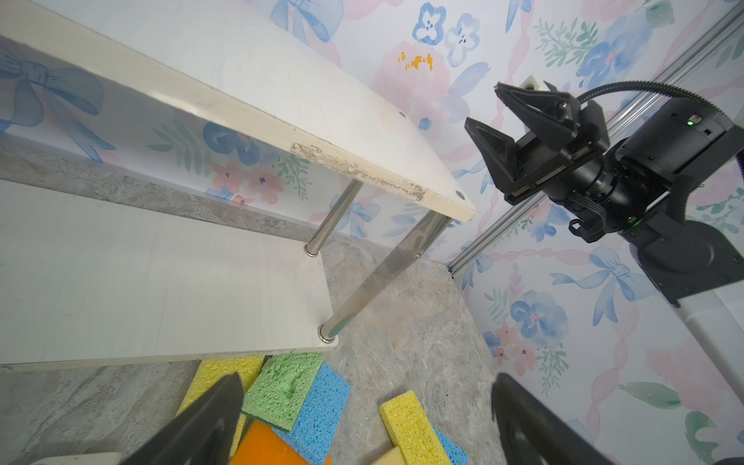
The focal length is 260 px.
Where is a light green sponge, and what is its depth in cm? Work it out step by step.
Location: (277, 393)
Edges: (260, 373), (307, 395)
Span in pixels = sqrt((307 - 260)**2 + (395 - 373)**2) = 52 px
Actual span ~ 7.1 cm
Depth = focal length * actual span / span in pixels = 260 * 7.1 / 52 = 35.5 cm
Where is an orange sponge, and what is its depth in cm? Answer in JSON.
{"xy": [262, 449], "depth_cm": 31.3}
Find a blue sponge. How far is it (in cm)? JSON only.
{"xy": [311, 434], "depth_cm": 33.8}
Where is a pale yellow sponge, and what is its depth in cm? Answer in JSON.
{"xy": [412, 433], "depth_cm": 43.3}
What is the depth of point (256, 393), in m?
0.331
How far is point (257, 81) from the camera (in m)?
0.150
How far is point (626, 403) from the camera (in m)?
0.583
